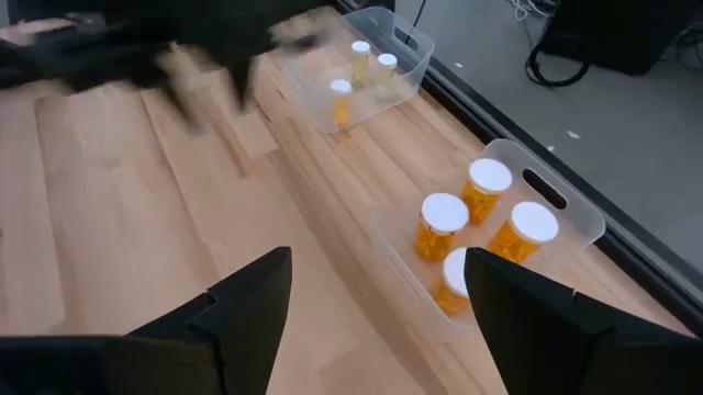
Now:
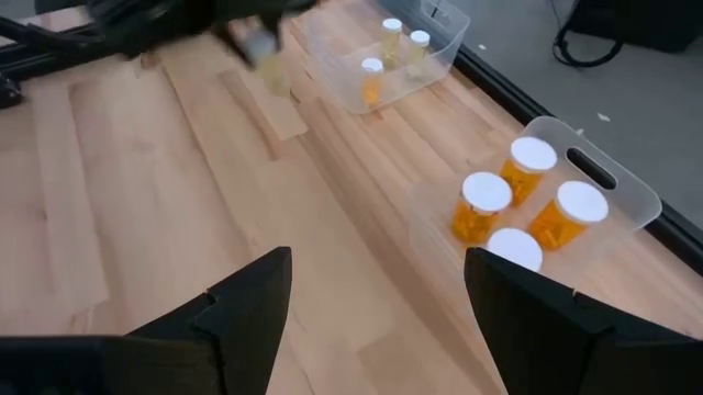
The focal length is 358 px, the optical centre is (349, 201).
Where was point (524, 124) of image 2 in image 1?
[485, 145]
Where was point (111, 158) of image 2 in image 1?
[76, 174]
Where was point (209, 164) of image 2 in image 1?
[177, 180]
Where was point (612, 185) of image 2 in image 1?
[563, 206]
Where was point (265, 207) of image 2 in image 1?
[231, 225]
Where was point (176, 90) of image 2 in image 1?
[146, 106]
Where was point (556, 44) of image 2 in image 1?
[528, 65]
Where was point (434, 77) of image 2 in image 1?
[402, 98]
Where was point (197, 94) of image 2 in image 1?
[167, 111]
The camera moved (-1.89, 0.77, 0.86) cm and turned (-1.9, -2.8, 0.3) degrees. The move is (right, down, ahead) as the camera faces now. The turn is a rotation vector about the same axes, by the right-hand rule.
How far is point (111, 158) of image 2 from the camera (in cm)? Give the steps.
Match in image 1: (76, 174)
Lens distortion: small
With the camera's turn undone = (76, 174) rotated by (1.9, 2.8, -0.3) degrees = (102, 165)
Shift in x = 102 - 111 = -9 px, too small to triangulate
Estimated depth ≈ 45.1 cm
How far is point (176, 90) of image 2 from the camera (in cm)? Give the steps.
Match in image 1: (146, 106)
Lens distortion: small
With the camera's turn undone = (146, 106) rotated by (1.9, 2.8, -0.3) degrees = (166, 97)
Shift in x = 166 - 176 = -10 px
Pixels from centre = 166 - 349 = -183 px
Depth = (focal length × move right - pixels from centre × move ahead) / shift = (358 × (-1.89) - (-183) × 0.86) / (-10) = (-676.62 - (-157.38)) / (-10) = -519.24 / (-10) = 51.9 cm
